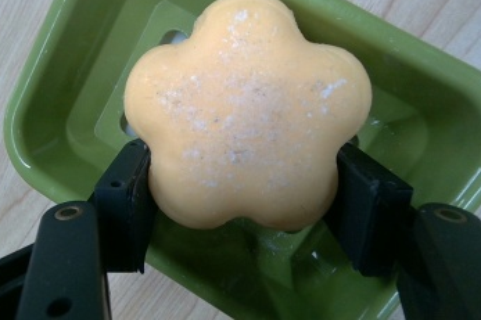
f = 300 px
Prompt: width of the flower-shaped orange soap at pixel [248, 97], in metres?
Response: 0.053 m

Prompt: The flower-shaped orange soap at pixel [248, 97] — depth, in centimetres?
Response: 6.1 cm

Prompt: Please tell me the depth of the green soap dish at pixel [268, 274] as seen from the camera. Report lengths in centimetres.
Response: 10.1 cm

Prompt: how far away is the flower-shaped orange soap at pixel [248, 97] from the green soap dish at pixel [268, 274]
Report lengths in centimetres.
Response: 6.7 cm

